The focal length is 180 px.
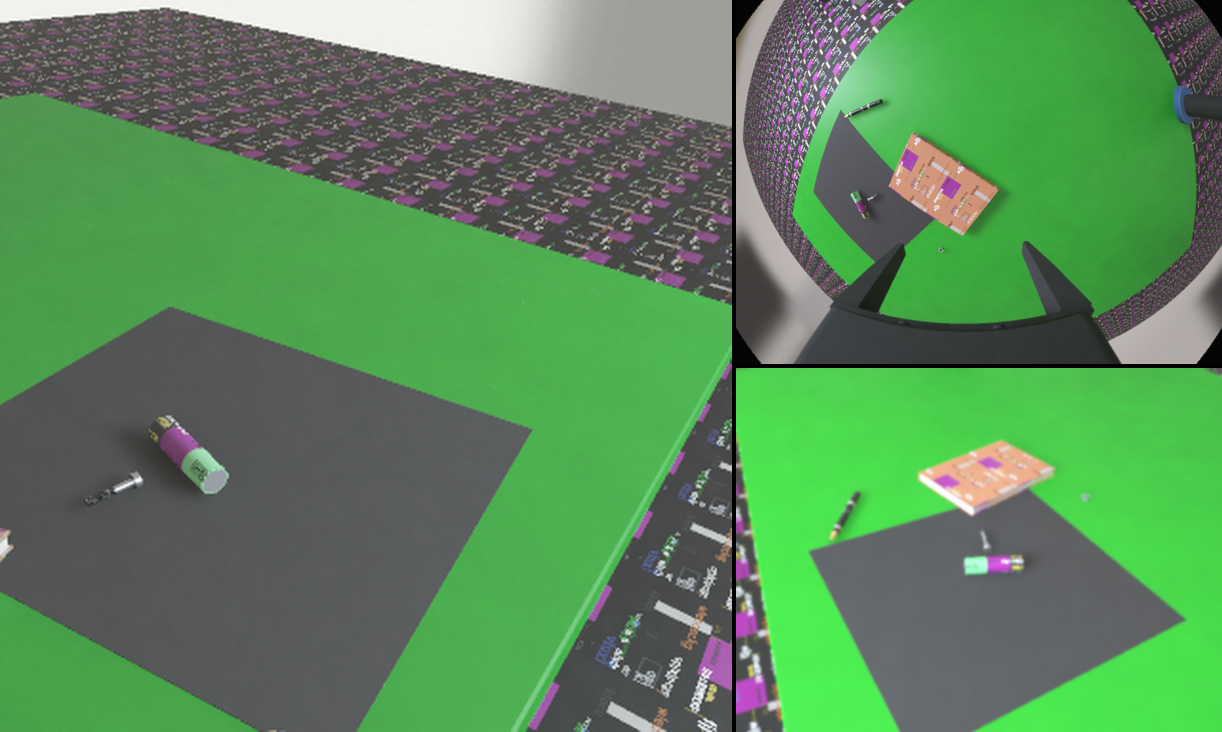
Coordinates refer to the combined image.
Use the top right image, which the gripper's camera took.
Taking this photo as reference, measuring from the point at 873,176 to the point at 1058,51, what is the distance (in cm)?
41.0

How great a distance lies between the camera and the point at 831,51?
0.760m

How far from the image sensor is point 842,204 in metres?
0.360

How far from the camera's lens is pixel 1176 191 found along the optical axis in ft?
0.788

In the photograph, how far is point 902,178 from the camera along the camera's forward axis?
298mm

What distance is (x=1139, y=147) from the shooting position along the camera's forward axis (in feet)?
0.765

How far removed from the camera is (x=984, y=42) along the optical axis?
0.712 feet

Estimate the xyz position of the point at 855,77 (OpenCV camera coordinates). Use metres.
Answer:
(-0.252, -0.215, 0.251)

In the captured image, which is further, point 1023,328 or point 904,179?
point 904,179

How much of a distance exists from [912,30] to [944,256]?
0.463m

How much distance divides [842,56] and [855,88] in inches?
46.04

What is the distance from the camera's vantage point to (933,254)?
36.7 centimetres

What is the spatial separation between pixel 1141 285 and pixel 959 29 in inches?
34.29

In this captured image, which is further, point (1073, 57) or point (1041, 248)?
point (1041, 248)

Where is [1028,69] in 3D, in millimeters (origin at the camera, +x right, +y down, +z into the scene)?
(75, -172, 225)

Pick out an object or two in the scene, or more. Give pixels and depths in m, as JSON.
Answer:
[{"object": "pen", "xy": [864, 108], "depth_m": 0.264}, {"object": "battery", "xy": [859, 204], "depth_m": 0.330}, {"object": "book", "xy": [941, 185], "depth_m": 0.292}]

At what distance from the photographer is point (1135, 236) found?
29.4 cm

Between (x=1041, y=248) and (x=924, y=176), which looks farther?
(x=1041, y=248)
